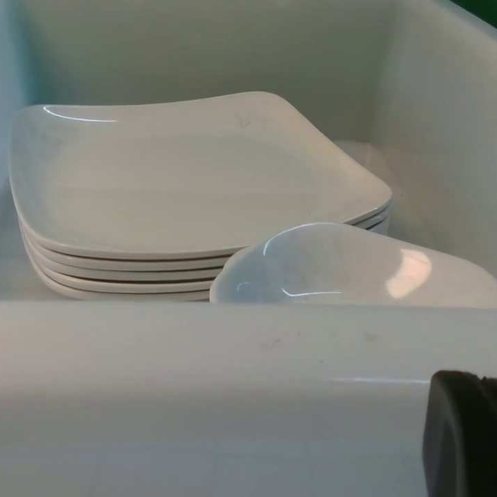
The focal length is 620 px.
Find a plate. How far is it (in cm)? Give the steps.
Position in the image: (176, 180)
Edges: (11, 188), (361, 166)
Apparent size = sqrt((361 - 11)**2 + (188 - 166)**2) = 351 px
Physical size ~ 23.6 cm
Depth = focal length * physical size / apparent size = 620 * 23.6 / 351 = 41.7 cm
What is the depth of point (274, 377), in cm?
13.1
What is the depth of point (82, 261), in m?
0.332
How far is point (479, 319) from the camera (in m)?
0.154
